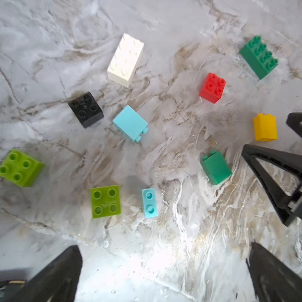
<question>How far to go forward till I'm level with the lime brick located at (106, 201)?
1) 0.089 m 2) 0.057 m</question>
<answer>1</answer>
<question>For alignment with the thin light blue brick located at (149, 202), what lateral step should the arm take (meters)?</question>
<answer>0.017 m left.</answer>
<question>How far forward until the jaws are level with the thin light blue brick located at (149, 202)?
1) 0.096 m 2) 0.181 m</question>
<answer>1</answer>
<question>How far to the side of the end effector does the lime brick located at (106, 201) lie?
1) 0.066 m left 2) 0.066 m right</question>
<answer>1</answer>
